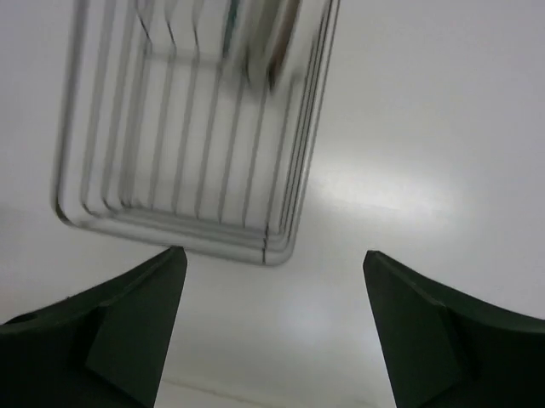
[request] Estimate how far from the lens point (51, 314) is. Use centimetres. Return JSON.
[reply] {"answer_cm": 7.6}
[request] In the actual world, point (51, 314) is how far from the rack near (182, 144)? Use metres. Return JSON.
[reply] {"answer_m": 0.368}
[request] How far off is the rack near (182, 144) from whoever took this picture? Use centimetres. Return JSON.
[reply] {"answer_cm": 42.2}
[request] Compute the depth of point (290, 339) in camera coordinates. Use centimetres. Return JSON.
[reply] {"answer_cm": 43.5}
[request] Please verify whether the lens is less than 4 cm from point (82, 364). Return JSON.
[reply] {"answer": false}
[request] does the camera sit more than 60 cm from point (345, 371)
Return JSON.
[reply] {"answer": false}
